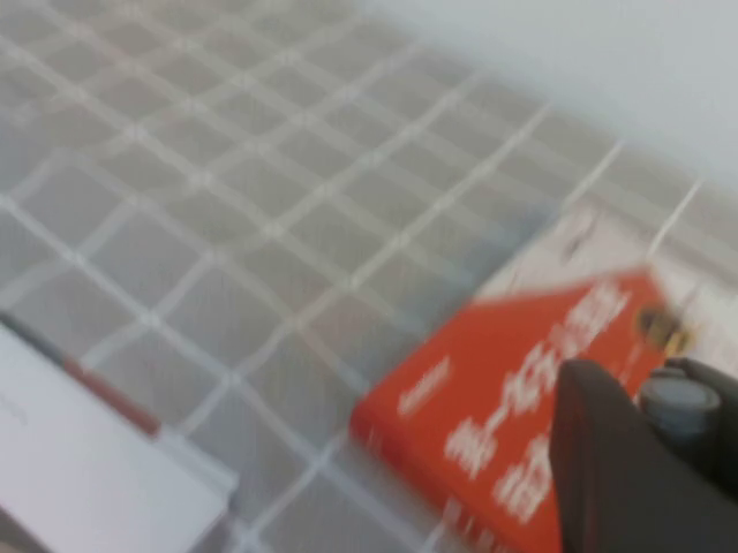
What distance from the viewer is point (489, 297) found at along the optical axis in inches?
11.89

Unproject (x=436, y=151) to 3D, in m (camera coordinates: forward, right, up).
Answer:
(0.391, 0.043, 0.075)

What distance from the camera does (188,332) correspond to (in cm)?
28.8

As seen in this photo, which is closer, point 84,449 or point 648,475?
point 648,475

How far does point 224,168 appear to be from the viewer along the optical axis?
35.9 centimetres

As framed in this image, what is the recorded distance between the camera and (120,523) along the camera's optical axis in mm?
232

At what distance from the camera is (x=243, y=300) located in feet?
0.99

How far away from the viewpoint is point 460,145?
39.8 cm

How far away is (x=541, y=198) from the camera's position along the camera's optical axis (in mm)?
375

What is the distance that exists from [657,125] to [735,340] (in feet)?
0.52

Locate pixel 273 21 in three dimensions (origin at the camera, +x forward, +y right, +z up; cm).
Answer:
(46.5, -5.7, 17.5)

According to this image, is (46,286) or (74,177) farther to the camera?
(74,177)

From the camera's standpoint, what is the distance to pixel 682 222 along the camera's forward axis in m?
0.38

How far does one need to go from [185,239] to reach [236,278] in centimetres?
3.4

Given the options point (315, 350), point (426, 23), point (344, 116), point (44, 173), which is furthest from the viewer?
point (426, 23)

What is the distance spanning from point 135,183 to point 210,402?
133mm

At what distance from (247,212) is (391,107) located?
127mm

